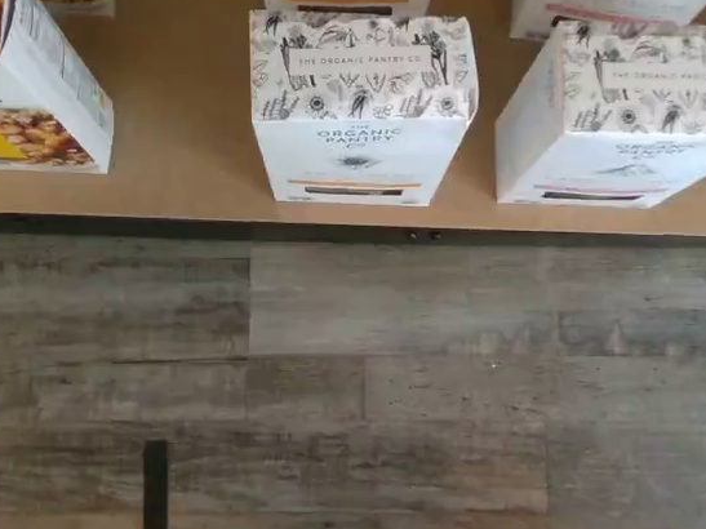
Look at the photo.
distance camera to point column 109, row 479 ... 25 in
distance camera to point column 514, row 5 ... 24 in
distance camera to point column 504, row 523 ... 25 in
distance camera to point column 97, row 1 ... 24 in
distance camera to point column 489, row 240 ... 26 in
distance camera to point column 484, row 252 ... 26 in
